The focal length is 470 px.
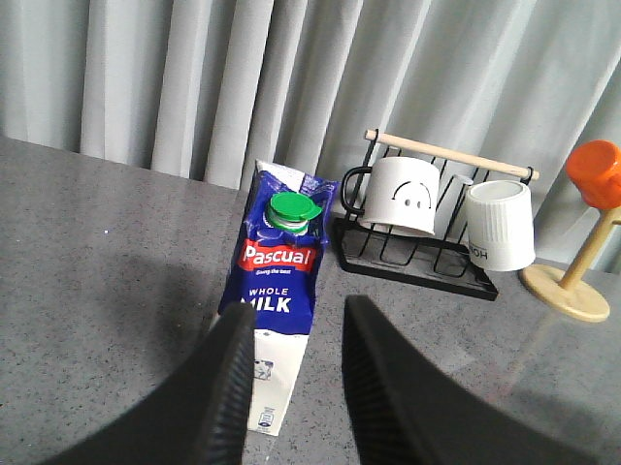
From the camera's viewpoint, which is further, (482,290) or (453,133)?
(453,133)

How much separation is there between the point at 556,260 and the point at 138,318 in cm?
73.5

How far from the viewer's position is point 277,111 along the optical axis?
71.7cm

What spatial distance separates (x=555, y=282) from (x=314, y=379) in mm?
499

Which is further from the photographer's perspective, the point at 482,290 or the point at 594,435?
the point at 482,290

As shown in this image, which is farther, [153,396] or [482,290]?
[482,290]

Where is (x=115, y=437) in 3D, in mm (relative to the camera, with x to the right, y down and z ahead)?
(-26, 30, 63)

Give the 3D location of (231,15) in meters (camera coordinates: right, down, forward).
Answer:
(-0.113, -0.276, 0.677)

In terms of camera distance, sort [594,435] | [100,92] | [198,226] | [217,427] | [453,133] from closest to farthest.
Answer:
1. [217,427]
2. [594,435]
3. [198,226]
4. [100,92]
5. [453,133]

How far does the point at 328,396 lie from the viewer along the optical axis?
438 millimetres

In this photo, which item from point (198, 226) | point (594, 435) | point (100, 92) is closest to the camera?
point (594, 435)

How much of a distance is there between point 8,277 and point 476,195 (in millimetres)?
538

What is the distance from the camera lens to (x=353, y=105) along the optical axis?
74.1 centimetres

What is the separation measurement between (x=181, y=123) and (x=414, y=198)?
1.213 ft

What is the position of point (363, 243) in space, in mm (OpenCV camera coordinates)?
(79, 49, 717)

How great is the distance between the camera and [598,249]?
0.704m

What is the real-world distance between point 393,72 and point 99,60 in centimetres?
41.4

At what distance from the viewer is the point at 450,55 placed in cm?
70.8

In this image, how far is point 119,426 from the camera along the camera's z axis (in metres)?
0.065

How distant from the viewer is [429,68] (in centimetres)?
72.6

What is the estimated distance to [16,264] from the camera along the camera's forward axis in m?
0.479

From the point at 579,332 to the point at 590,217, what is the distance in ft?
0.820

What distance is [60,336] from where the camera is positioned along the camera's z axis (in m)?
0.415
